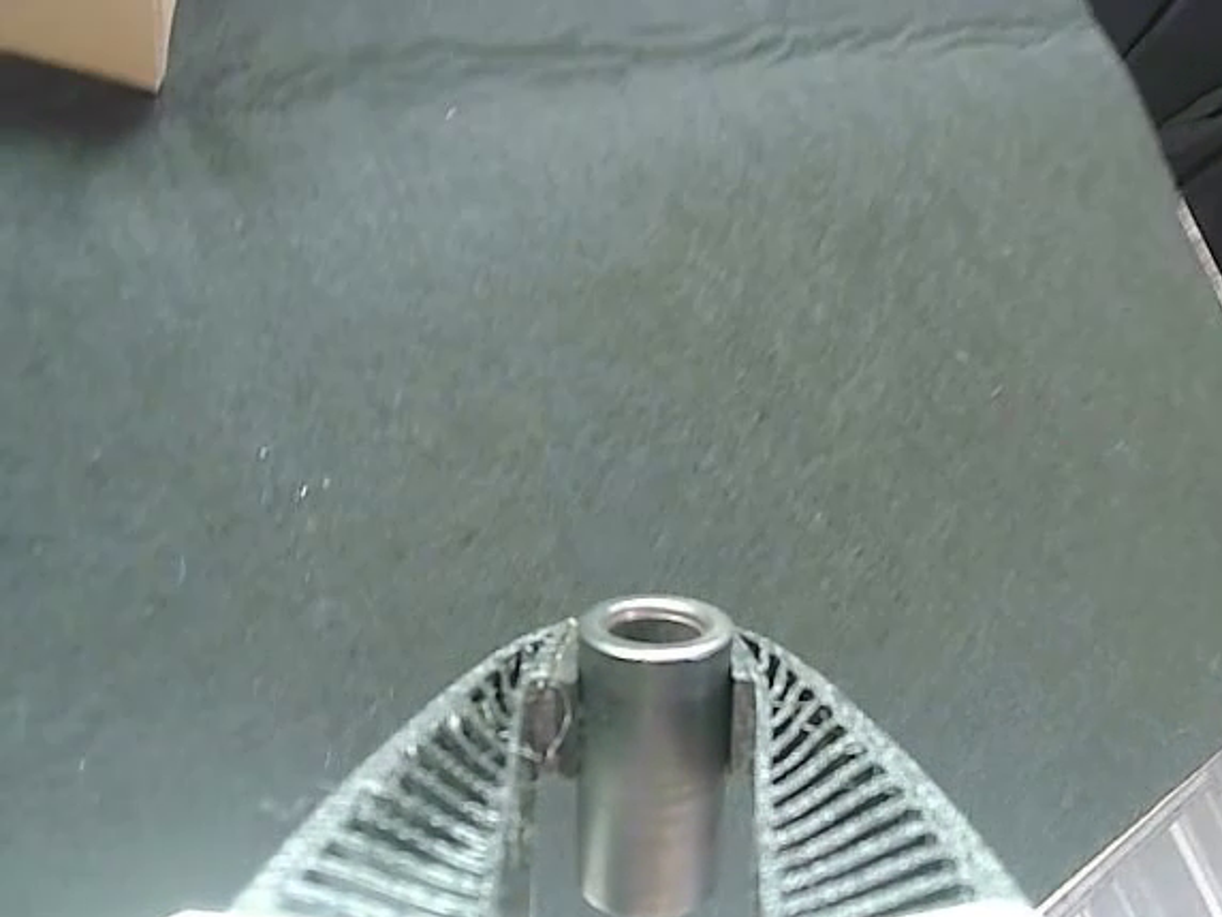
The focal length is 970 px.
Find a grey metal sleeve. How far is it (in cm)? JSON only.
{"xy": [652, 762], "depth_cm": 12.3}
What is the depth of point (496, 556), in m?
0.26
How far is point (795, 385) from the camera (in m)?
0.33
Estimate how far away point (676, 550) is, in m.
0.29
